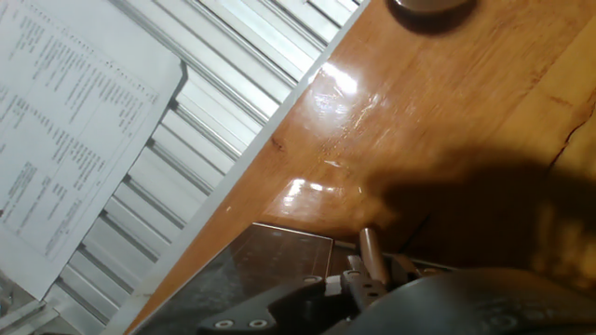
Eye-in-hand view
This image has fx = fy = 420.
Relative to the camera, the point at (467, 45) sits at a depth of 382mm.
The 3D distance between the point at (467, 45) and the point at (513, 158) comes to 112mm.
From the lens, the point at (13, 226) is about 443mm away.
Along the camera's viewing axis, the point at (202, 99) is 413mm out.
